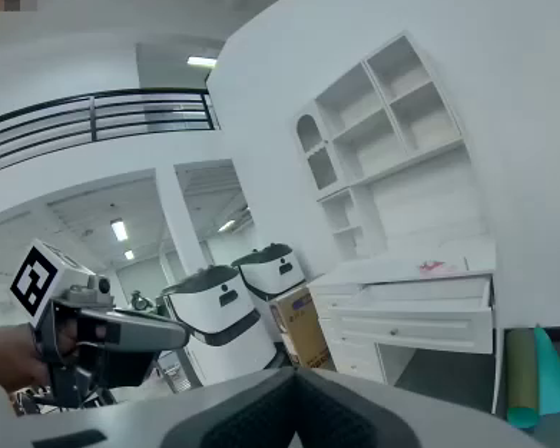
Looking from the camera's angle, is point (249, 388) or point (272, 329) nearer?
point (249, 388)

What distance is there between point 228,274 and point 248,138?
66.19 inches

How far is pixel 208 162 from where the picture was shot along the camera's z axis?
276.0 cm

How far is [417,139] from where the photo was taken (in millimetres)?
1159

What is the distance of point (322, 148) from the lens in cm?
143.3

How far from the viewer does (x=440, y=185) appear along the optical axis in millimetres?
1110

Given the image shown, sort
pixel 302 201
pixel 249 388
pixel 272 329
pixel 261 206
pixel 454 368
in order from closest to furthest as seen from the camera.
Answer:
1. pixel 249 388
2. pixel 454 368
3. pixel 272 329
4. pixel 302 201
5. pixel 261 206

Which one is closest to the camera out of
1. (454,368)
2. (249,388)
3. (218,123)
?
(249,388)

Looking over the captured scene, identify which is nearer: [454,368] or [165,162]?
[454,368]

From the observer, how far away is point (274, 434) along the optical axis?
0.068 m

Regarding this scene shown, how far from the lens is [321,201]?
1545mm

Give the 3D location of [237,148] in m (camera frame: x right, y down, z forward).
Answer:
(-0.552, -0.981, 2.766)

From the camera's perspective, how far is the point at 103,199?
8.931ft

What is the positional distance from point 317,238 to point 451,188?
1193 millimetres

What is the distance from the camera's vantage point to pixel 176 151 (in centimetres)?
251.9

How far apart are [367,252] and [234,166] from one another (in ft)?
7.427

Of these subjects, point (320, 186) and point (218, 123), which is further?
point (218, 123)

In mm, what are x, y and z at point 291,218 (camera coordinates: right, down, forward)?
(117, -60, 2227)

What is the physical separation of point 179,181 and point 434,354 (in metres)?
3.625

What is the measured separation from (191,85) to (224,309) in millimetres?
3444

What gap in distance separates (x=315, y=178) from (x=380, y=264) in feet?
2.463

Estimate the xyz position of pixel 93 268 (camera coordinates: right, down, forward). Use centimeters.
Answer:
(-481.7, 94.9, 459.7)

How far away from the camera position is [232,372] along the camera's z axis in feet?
4.049
